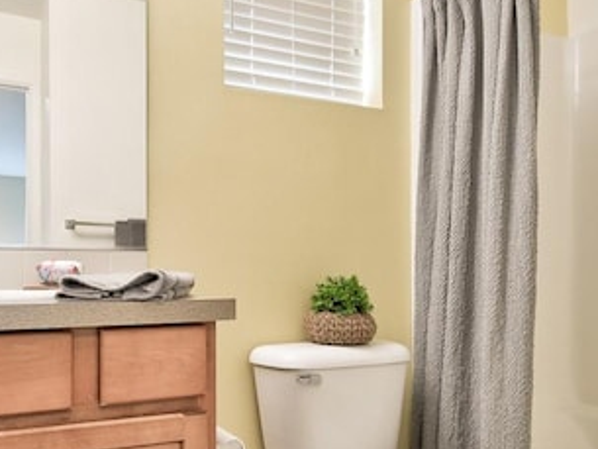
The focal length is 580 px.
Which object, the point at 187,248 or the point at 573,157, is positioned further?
the point at 573,157

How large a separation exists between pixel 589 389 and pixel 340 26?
1.62 metres

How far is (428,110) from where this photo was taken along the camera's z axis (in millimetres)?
2016

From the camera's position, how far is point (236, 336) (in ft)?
5.91

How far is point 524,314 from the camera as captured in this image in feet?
5.41

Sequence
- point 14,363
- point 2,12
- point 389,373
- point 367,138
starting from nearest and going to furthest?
point 14,363 → point 2,12 → point 389,373 → point 367,138

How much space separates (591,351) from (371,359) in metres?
1.01

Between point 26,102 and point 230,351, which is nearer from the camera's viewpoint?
point 26,102

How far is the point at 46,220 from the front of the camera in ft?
4.96

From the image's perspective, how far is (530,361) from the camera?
5.42 feet

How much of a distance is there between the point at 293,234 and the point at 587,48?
54.6 inches

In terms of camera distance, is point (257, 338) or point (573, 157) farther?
point (573, 157)

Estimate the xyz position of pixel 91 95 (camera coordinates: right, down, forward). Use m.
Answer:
(-0.59, -0.36, 1.60)

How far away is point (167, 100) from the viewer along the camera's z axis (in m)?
1.74

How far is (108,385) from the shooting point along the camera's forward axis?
3.04 ft

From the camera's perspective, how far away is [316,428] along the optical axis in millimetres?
1667

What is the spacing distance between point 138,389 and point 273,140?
1.13 metres

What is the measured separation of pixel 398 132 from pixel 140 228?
103cm

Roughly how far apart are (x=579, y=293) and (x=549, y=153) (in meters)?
0.53

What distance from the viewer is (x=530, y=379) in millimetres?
1656

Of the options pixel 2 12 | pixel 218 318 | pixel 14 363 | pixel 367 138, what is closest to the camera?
pixel 14 363

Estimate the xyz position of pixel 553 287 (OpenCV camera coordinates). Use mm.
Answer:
(906, 230, 2212)

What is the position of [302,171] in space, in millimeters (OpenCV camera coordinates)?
(5, -175, 1974)
